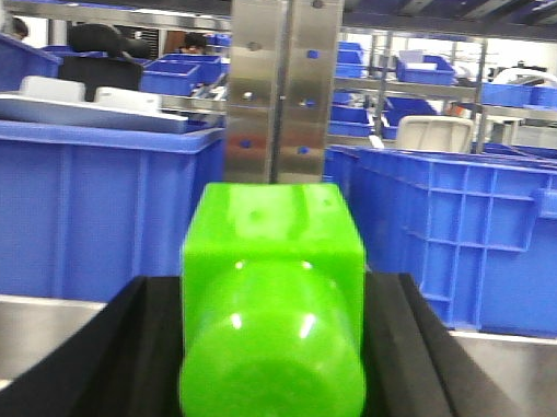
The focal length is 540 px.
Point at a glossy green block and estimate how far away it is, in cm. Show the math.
Pixel: (273, 278)
Edges: (184, 313), (361, 313)
Span in the image = 361 − 184 = 177 px
Real span ≈ 2.9 cm
Depth = focal length × real span ÷ span in the image = 540 × 2.9 ÷ 177 = 8.8 cm
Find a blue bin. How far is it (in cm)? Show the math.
Pixel: (42, 210)
Edges: (66, 298), (74, 127)
Span in the image = √((74 − 66)² + (298 − 127)²) = 171 px
Real span ≈ 14.2 cm
Depth = focal length × real span ÷ span in the image = 540 × 14.2 ÷ 171 = 44.8 cm
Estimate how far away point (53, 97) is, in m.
0.60
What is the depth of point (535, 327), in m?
0.48
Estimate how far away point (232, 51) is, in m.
0.50
